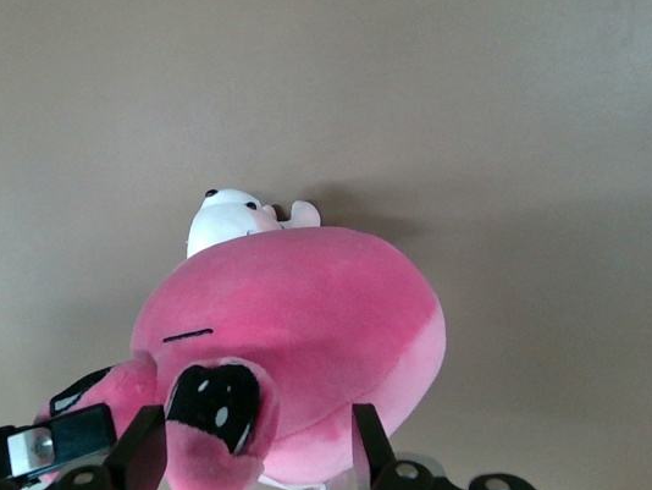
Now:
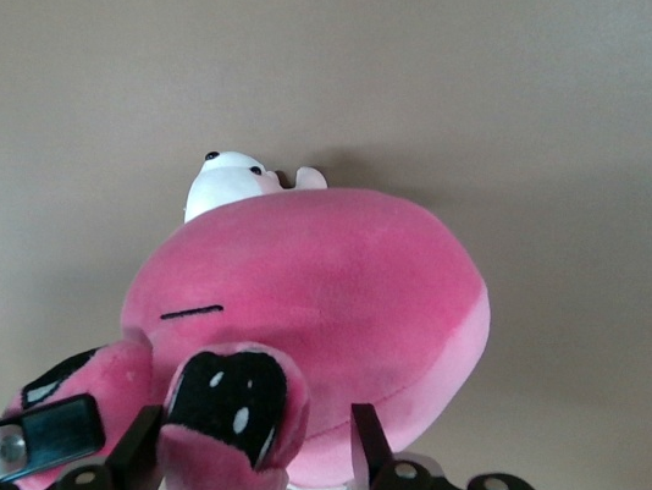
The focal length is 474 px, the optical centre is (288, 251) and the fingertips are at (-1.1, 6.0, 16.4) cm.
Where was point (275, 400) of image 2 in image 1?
[249, 401]
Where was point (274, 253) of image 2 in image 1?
[254, 285]
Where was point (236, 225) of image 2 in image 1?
[225, 262]
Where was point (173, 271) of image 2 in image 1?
[174, 302]
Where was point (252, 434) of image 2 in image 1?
[231, 427]
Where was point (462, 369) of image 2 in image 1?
[420, 379]
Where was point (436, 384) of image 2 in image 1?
[394, 391]
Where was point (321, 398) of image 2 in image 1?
[292, 402]
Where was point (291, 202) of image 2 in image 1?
[271, 241]
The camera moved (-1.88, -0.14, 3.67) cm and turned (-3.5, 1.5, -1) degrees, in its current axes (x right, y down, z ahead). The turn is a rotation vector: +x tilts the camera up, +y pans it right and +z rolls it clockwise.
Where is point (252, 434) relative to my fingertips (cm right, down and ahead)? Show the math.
Match in image 1: (231, 427)
Lens distortion: small
With the camera's turn undone = (231, 427) rotated by (3.5, -1.5, 1) degrees = (217, 394)
Disparity in y = 394 - 434 = -40 px
Pixels from centre = 394 - 251 = 143 px
Depth = (focal length × move down - pixels from centre × move ahead) / disparity = (474 × (-0.14) - 143 × 3.67) / (-40) = (-66.36 - 524.81) / (-40) = -591.17 / (-40) = 14.8 cm
Right of the camera = (x - centre x) × depth / focal length = (252 - 288) × 14.8 / 474 = -1.1 cm
Down from the camera = (y - centre y) × depth / focal length = (434 - 251) × 14.8 / 474 = 5.7 cm
From the fingertips = (right, down, depth) - fingertips = (-1.1, 5.7, 14.8) - (-1.1, 6.0, 16.4) = (0.0, -0.3, -1.6) cm
If I closed now, would that point be between the fingertips? yes
